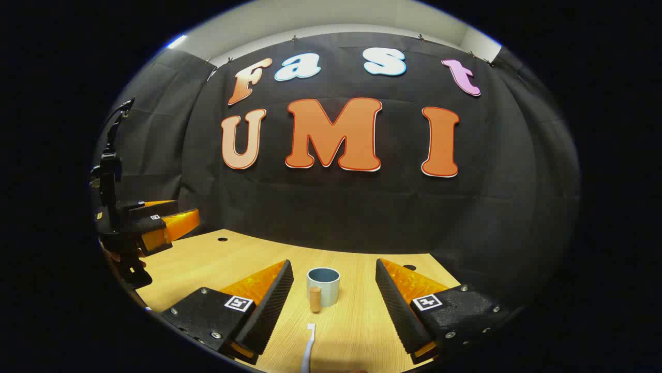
Give me the depth of the short wooden handle. Reply in plain English.
Answer: 270 millimetres from the camera.
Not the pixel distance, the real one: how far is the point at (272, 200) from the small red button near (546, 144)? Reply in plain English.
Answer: I don't see a small red button.
From where this photo was taken, how far away is the point at (434, 101)? Reply in plain English.
Answer: 460 millimetres from the camera.
So how far away from us is the point at (255, 131) in this picture? Reply in plain English.
Answer: I'd say 639 millimetres.
Give a pixel on the wooden desktop, and its distance along the optical axis in millimeters.
Answer: (217, 261), 441 millimetres
